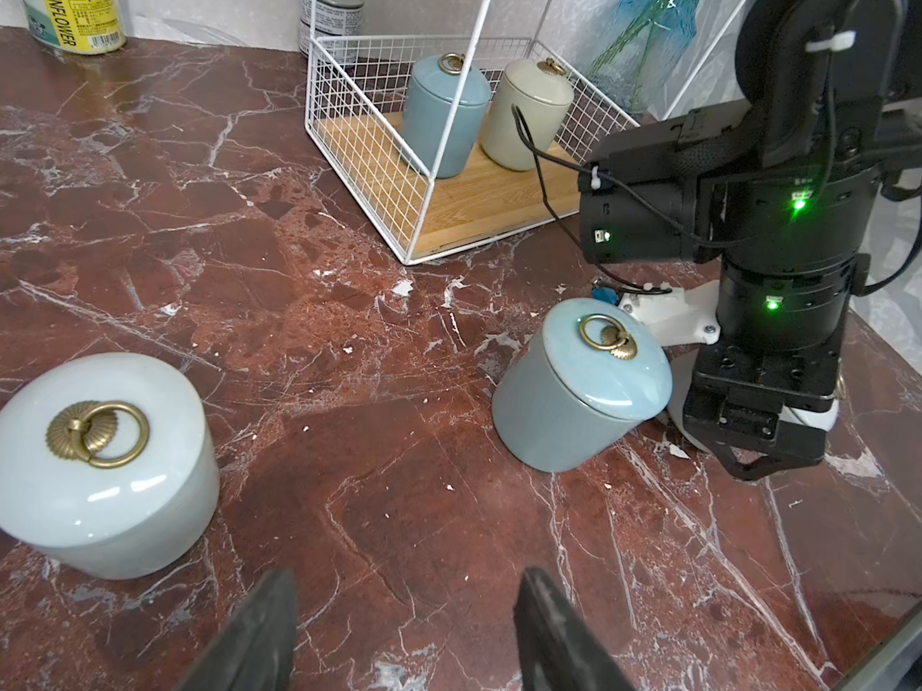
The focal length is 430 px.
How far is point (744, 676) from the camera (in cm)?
25.3
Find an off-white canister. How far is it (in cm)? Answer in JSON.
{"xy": [537, 89], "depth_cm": 41.5}
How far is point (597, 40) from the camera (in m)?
0.680
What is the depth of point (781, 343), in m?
0.244
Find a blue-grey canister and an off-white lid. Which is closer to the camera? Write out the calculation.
Blue-grey canister: pixel (588, 382), depth: about 23.0 cm
Off-white lid: pixel (59, 503), depth: about 14.6 cm
Depths: 14.6 < 23.0
Answer: off-white lid
